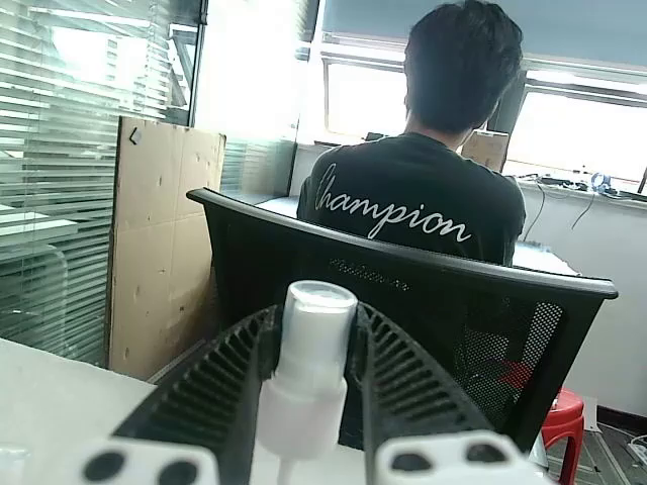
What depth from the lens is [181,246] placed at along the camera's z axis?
1.32 m

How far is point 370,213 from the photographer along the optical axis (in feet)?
2.44

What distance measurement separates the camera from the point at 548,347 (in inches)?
19.42

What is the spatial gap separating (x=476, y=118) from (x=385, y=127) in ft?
4.54

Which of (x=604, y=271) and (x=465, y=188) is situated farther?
(x=604, y=271)

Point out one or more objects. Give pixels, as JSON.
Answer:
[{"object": "black mesh chair", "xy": [566, 333]}]

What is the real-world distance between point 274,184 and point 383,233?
1224mm

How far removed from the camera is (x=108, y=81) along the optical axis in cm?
96.3

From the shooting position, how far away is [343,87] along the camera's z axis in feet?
6.92

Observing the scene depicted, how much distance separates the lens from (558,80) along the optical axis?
1.81m

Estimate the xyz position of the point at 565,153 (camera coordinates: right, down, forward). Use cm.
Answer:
(96.1, -37.1, 188.4)

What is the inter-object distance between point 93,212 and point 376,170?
26.50 inches

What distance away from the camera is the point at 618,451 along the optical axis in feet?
5.64

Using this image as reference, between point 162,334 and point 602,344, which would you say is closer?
point 162,334

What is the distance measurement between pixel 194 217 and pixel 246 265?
0.84 meters

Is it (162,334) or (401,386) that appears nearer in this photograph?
(401,386)

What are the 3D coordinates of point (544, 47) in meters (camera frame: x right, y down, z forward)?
(0.812, -0.747, 1.750)

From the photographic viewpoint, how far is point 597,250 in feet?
6.08
